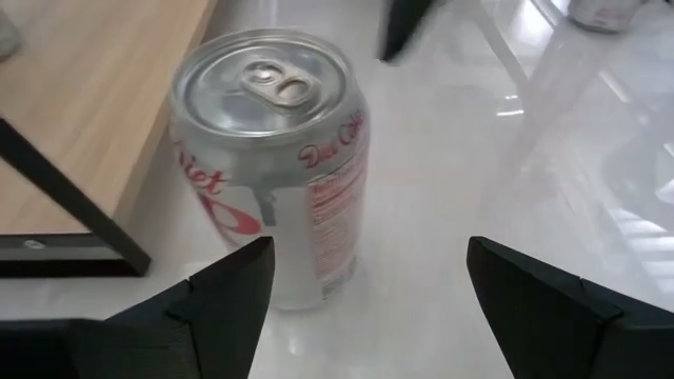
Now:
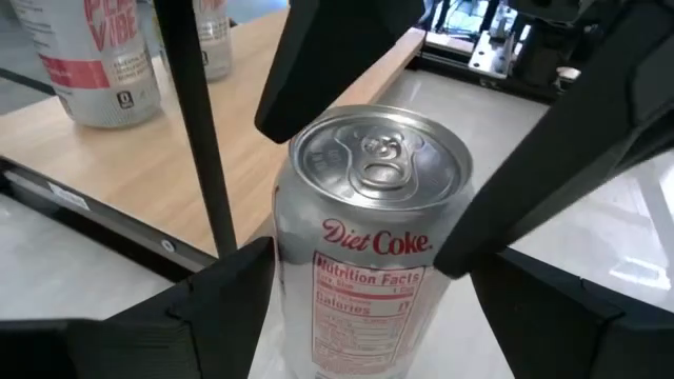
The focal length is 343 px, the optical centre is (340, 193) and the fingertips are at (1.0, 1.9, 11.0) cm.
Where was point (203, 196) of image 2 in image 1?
[45, 192]
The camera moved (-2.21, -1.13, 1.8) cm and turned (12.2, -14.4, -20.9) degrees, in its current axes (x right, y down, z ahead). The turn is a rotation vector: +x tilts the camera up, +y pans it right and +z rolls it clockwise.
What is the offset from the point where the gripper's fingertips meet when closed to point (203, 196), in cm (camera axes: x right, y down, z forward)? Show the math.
Match in image 1: (45, 192)
Lens distortion: too large to triangulate
Depth by eye ~ 13.3 cm
Right of the camera = (x - centre x) * depth / focal length = (203 - 340) * 13.3 / 343 = -5.3 cm
Down from the camera = (y - centre y) * depth / focal length = (196 - 193) * 13.3 / 343 = 0.1 cm
Offset = (right, down, depth) - fingertips = (-5.3, 0.1, 13.3) - (1.0, 1.9, 11.0) = (-6.3, -1.8, 2.3) cm
If I closed now, would that point be between the fingertips? no
